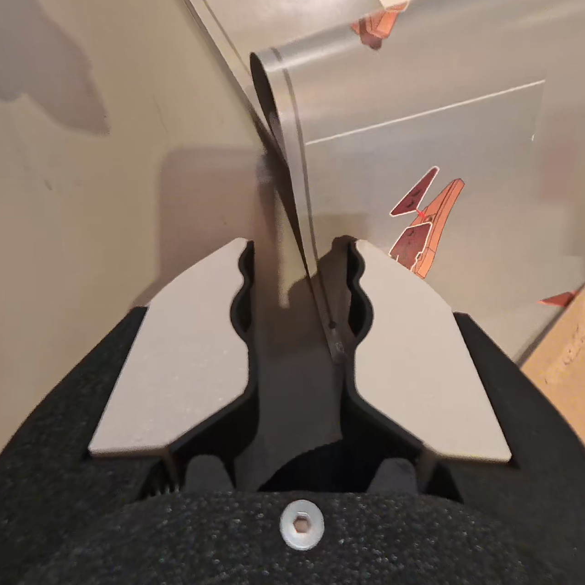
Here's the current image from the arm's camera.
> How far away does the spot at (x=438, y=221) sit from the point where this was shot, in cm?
14.8 cm
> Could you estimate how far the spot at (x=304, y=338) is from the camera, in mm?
152 mm
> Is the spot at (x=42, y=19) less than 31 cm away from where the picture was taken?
yep
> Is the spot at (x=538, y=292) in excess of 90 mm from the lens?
yep
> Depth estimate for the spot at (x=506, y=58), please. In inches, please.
4.6 in
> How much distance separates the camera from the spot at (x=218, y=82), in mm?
155 mm
